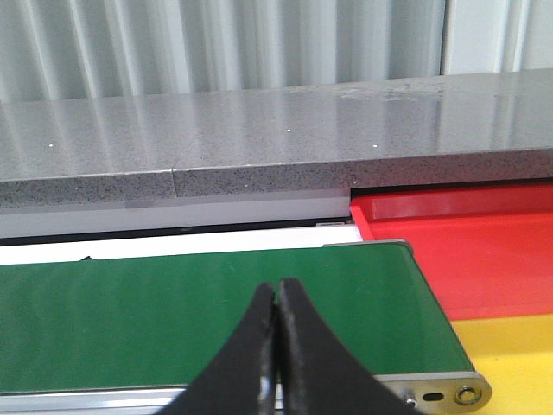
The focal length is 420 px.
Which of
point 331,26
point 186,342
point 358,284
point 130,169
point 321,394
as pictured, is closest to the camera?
point 321,394

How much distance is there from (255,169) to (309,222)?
0.114 metres

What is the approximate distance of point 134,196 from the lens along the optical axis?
54.0 centimetres

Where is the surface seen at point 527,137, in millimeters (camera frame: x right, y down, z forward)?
(332, -79, 562)

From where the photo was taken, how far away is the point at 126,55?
1080 mm

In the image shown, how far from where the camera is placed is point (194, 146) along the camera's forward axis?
2.027ft

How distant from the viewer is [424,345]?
0.268 m

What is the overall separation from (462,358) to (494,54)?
1.019 metres

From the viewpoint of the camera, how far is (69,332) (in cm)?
30.0

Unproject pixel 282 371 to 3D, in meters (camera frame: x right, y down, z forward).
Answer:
(0.002, 0.037, 0.091)

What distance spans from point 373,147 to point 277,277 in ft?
0.934

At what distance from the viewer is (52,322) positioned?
311 mm

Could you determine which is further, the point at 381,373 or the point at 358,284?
the point at 358,284

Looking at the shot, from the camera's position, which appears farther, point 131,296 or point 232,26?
point 232,26

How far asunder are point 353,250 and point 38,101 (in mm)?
1017

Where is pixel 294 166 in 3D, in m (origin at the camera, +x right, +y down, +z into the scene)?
(0.025, -0.039, 0.526)

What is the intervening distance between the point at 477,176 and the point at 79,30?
97.8 centimetres

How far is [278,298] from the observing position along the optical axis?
0.339 feet

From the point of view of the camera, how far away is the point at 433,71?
1.093 meters

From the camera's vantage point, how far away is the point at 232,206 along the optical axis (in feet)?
1.846

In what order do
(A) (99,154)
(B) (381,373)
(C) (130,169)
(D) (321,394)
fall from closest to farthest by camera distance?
(D) (321,394) < (B) (381,373) < (C) (130,169) < (A) (99,154)

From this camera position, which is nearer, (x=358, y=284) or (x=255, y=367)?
(x=255, y=367)

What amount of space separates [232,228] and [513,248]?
34.2cm
